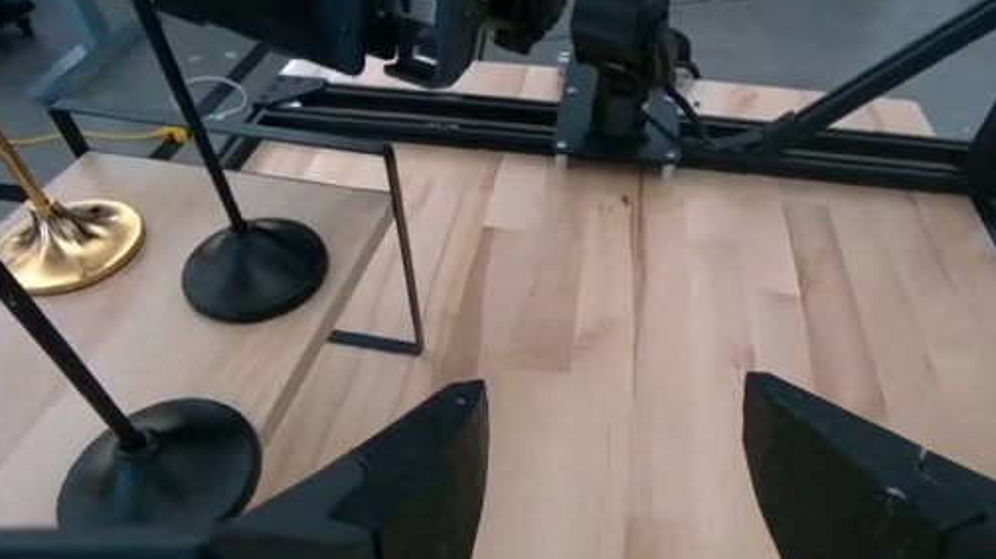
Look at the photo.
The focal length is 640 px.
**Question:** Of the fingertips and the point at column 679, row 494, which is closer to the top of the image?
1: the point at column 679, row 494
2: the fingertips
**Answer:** 2

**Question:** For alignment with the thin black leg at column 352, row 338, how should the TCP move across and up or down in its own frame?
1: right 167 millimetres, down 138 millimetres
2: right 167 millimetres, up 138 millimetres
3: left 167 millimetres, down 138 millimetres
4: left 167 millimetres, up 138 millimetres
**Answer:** 3

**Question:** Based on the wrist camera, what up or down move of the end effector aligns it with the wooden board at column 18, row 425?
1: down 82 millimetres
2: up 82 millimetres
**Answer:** 1

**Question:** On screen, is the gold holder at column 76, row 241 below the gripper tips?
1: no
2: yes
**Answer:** 1

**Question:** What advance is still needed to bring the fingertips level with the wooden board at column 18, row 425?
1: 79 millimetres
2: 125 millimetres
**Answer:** 2

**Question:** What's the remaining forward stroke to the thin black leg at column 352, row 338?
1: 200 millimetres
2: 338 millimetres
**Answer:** 2

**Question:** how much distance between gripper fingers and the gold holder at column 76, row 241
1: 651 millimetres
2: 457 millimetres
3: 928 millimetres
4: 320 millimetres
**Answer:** 4

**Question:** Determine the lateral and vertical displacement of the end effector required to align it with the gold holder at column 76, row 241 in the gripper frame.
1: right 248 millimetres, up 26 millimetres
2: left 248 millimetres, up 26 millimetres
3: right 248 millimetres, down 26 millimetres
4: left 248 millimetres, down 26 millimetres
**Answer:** 4

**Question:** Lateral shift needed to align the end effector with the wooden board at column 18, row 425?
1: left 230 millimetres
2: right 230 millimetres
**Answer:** 1

